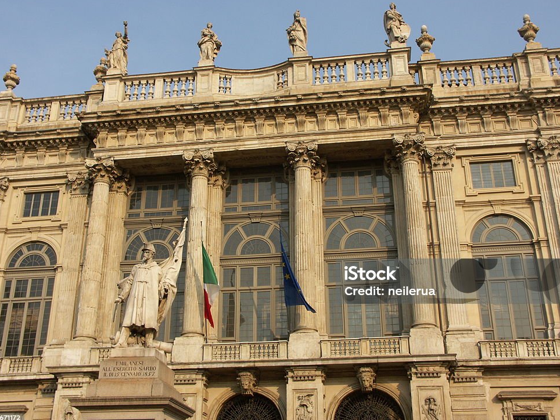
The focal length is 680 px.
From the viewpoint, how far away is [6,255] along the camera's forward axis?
79.6ft

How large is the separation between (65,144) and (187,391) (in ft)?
35.7

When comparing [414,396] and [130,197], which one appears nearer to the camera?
[414,396]

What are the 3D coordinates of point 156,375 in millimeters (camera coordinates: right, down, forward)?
(-2104, 2822, 11514)

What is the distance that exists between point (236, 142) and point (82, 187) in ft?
19.6

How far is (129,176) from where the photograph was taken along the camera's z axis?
961 inches

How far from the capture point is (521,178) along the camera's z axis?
22601mm

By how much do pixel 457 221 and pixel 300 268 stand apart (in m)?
5.48

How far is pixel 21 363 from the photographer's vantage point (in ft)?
72.5

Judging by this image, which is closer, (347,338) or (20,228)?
(347,338)

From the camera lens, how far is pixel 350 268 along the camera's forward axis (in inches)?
875

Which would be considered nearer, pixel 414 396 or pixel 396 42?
pixel 414 396

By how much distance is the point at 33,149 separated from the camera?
2543 cm

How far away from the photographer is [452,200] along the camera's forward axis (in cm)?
2230

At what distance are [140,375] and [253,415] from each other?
9.30 m

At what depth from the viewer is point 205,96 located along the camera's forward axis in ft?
79.0

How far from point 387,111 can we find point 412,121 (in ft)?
2.94

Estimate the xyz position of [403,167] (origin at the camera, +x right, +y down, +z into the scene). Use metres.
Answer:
(4.07, -1.42, 22.26)

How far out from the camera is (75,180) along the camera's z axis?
80.5ft

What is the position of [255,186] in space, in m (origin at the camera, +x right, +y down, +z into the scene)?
(-0.88, -0.85, 24.06)

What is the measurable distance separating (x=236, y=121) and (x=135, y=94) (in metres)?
4.28
